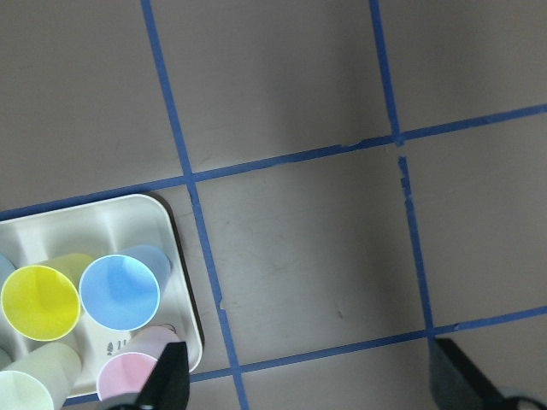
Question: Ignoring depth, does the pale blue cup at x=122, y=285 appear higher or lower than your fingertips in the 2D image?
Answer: In the 2D image, the pale blue cup at x=122, y=285 appears higher than the fingertips.

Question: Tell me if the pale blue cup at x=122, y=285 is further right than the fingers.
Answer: no

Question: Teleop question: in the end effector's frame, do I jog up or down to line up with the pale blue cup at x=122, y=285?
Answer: It's down in the gripper's frame.

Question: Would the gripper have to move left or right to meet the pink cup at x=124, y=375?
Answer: It's left for the pink cup at x=124, y=375.

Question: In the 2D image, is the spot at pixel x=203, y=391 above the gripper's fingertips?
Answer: No.

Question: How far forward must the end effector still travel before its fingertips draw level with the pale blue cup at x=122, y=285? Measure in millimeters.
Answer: That'd be 277mm.

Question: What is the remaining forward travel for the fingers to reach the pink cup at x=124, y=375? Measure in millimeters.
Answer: 221mm forward.

